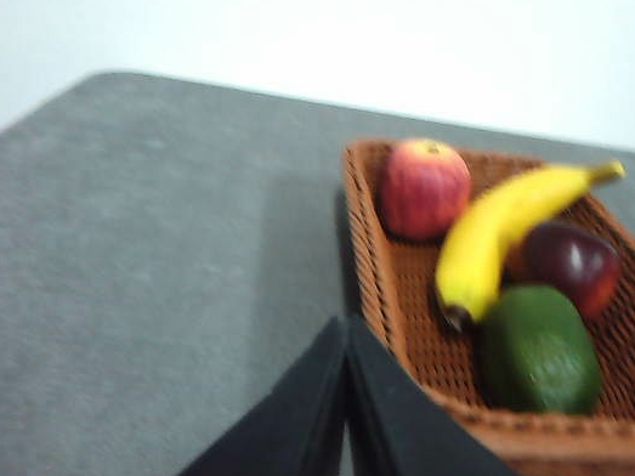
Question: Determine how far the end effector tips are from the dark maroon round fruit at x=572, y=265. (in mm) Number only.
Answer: 251

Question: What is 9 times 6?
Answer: Nine times six is 54.

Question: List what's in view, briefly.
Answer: Red apple, banana, dark maroon fruit, green fruit, brown basket, table, gripper

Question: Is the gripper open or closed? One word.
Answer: Closed

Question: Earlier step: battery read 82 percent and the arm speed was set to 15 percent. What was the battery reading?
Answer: The battery read 82 percent.

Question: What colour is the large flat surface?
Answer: Dark grey

